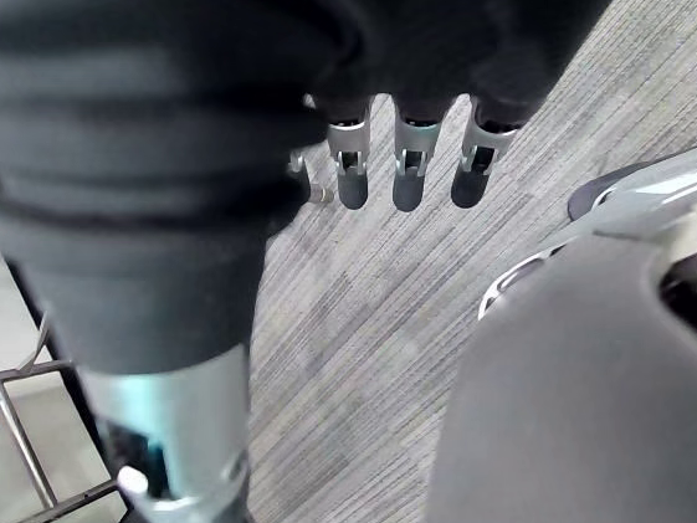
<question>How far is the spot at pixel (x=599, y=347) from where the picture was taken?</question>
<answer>11.0 cm</answer>
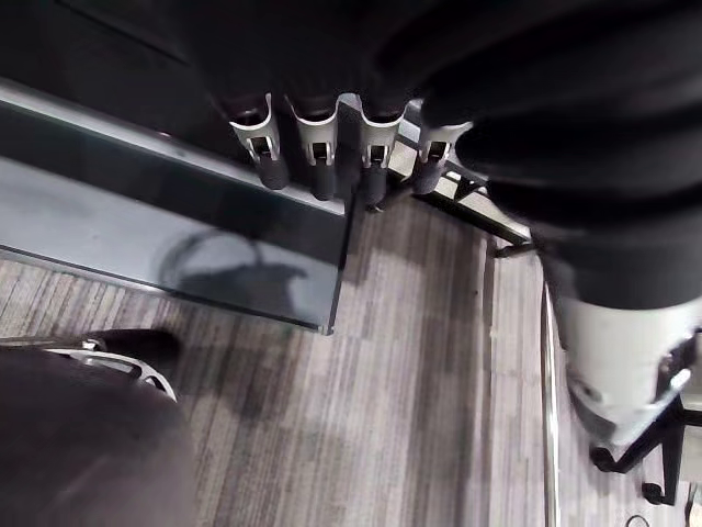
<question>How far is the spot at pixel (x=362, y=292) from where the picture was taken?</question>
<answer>69.7 cm</answer>
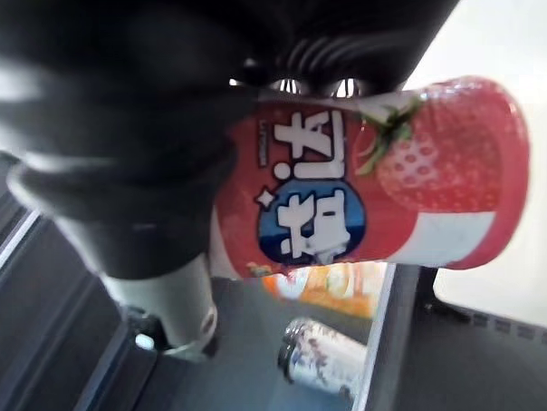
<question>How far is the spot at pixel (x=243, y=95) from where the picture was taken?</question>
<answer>6.4 cm</answer>
